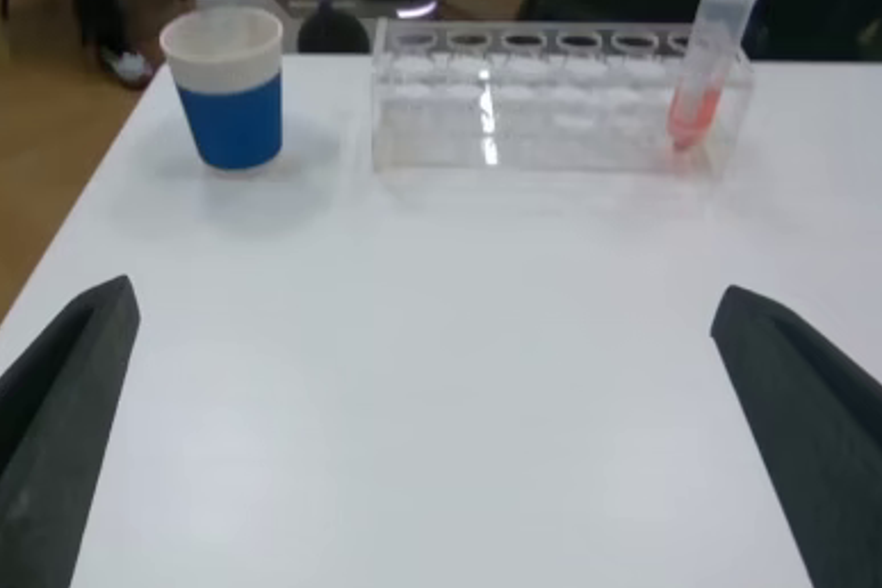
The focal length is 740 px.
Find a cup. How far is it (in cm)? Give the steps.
Location: (233, 133)
Edges: (221, 7), (221, 167)
Size in pixels = 167 - 7 = 160 px
True size ≈ 10.4 cm
Depth = focal length * true size / size in pixels = 740 * 10.4 / 160 = 48.1 cm
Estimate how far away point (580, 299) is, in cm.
41.6
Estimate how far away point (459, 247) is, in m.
0.45
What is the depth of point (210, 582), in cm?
30.9
